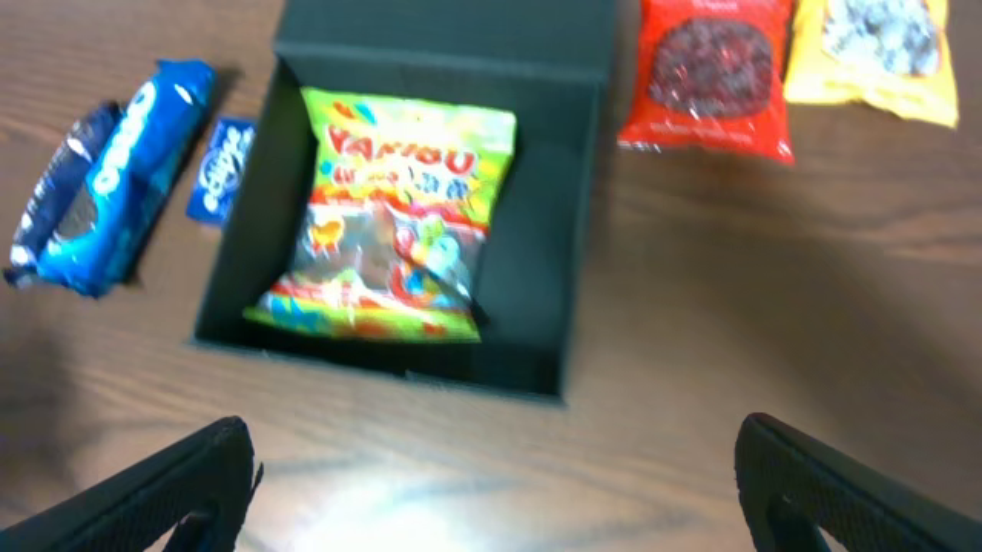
the spot where the blue packet at (223, 163) is: what camera-relative move (left/right, up/down, forward/back) gets the yellow packet at (870, 54) there? I need it in mm. Positive means left and up and forward. Answer in JSON.

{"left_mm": 445, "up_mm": -71, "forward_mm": 13}

If we drive the gripper forward 600 mm, do the fingertips go past the point where they'd be even with the Haribo bag at (415, 154)? Answer in JSON.

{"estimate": true}

Gripper stays still; the Haribo bag at (415, 154) moves. Left or right in the image to align? Answer in JSON.

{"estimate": "right"}

Image question: is the Haribo bag at (415, 154) up or down from the yellow packet at (870, 54)? Answer in JSON.

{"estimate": "down"}

